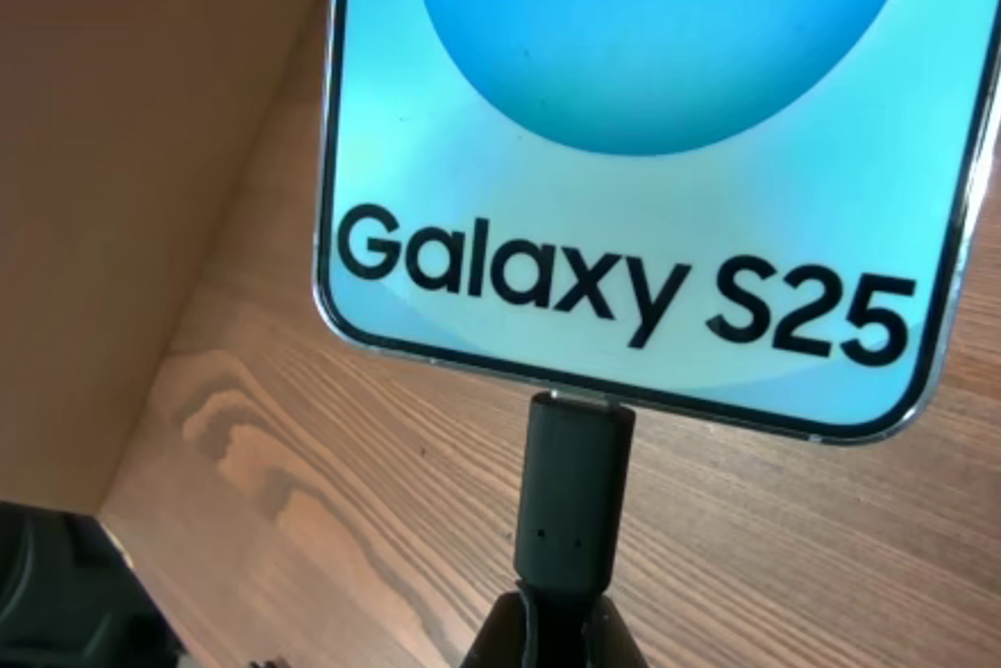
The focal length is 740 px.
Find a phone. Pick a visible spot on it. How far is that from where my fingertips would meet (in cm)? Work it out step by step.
Where the fingertips would meet: pixel (556, 627), depth ≈ 9.5 cm
Phone: pixel (659, 139), depth ≈ 7.4 cm
Forward = object depth − fingertip depth = 7.4 − 9.5 = -2.1 cm
Right of the fingertips ≈ 1.0 cm
Down from the fingertips ≈ -5.7 cm
Total distance = √(forward² + right² + down²) = √((-2.1)² + 1.0² + (-5.7)²) = 6.2 cm
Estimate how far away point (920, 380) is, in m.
0.07
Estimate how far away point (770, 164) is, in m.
0.07
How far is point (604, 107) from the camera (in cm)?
7.5
